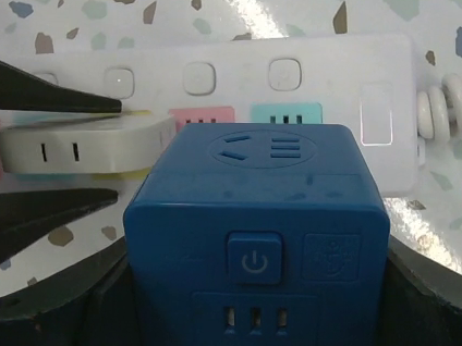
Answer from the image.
Could a parallel gripper set to 1 in close around the power button near (254, 252)?
A. Yes
B. No
Answer: A. Yes
how far is it the blue cube plug near (257, 223) to the power strip near (354, 79)
A. 2 in
B. 5 in
C. 10 in
Answer: B. 5 in
Work out which of the power strip near (354, 79) and the blue cube plug is closer to the camera.
A. the power strip
B. the blue cube plug
Answer: B. the blue cube plug
